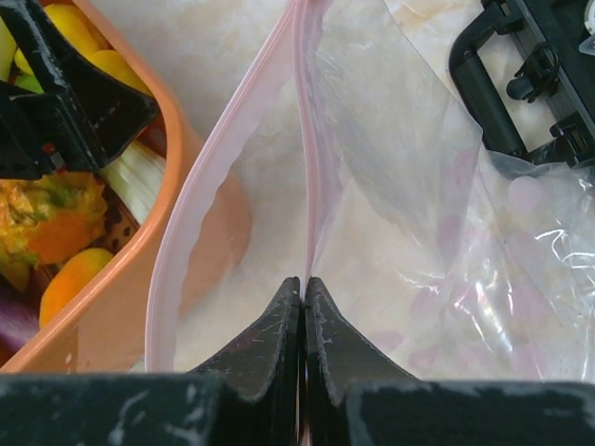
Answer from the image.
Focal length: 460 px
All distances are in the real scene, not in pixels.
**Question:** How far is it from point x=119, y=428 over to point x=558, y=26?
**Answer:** Roughly 38.7 cm.

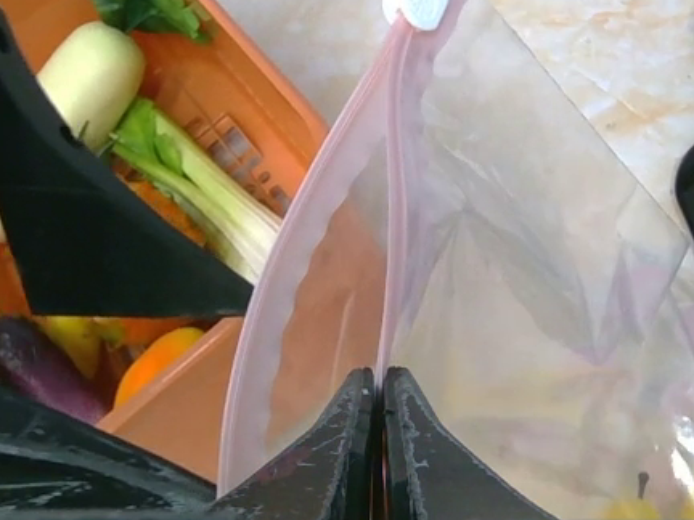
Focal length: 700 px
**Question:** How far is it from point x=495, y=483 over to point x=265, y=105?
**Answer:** Roughly 48.3 cm.

